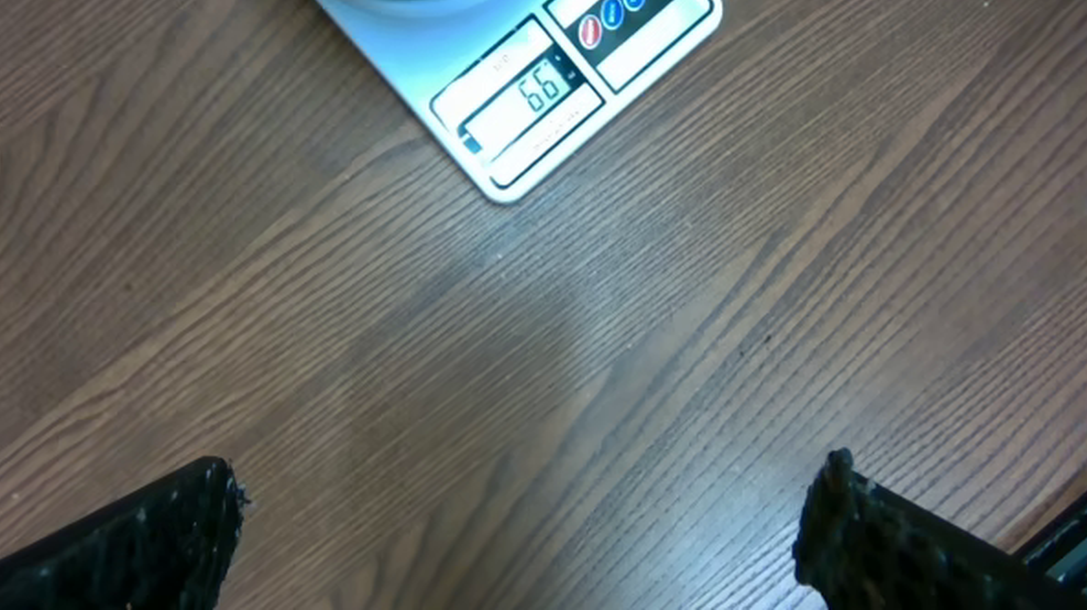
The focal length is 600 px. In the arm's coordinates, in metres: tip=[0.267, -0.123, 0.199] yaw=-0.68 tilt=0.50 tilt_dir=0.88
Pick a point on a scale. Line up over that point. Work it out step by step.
Scale: at (517, 59)
Going straight down, the gripper lands at: (526, 367)
Gap right in the picture: about -0.005 m
Gap up in the picture: about 0.150 m
Picture right, in the arm's axes = (cos(yaw), sin(yaw)) = (cos(-0.68), sin(-0.68)) = (0.778, -0.629)
Picture up, in the arm's axes = (-sin(yaw), cos(yaw)) = (0.629, 0.778)
Move = gap right * picture right + gap up * picture up = -0.005 * (0.778, -0.629) + 0.150 * (0.629, 0.778) = (0.090, 0.120) m
Goal = tip + move = (0.267, -0.123) + (0.090, 0.120) = (0.357, -0.003) m
Distance to move = sqrt(0.090^2 + 0.120^2) = 0.150 m
Lined up before the move (within 0.02 m)? 0.150 >= 0.02, so no
